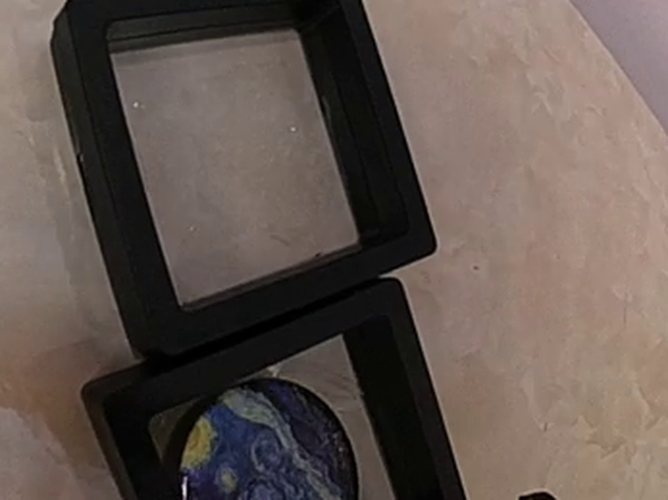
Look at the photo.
Question: between point column 174, row 58 and point column 543, row 287 which is further from camera
Answer: point column 543, row 287

Question: Say which is more distant from the camera: point column 120, row 304 or point column 568, row 372.
Answer: point column 568, row 372

Question: What is the true 3D distance from point column 120, row 304 to point column 543, row 287 in m?
Answer: 0.131 m

